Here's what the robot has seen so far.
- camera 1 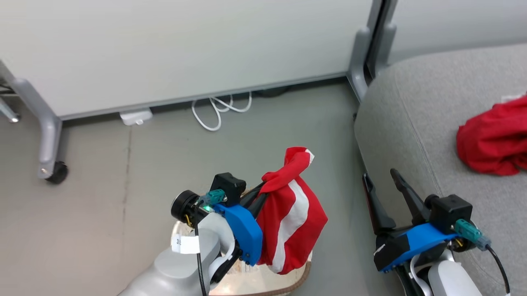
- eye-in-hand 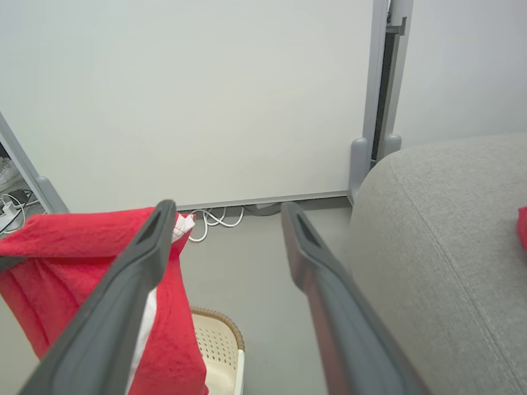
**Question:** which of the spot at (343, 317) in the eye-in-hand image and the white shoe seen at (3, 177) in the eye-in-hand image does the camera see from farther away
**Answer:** the white shoe seen at (3, 177) in the eye-in-hand image

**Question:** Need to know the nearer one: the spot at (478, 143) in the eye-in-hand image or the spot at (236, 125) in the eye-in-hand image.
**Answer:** the spot at (478, 143) in the eye-in-hand image

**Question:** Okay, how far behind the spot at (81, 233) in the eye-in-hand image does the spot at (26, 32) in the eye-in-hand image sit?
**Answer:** 391 mm

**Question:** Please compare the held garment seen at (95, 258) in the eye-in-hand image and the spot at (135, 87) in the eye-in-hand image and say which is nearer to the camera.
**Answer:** the held garment seen at (95, 258) in the eye-in-hand image

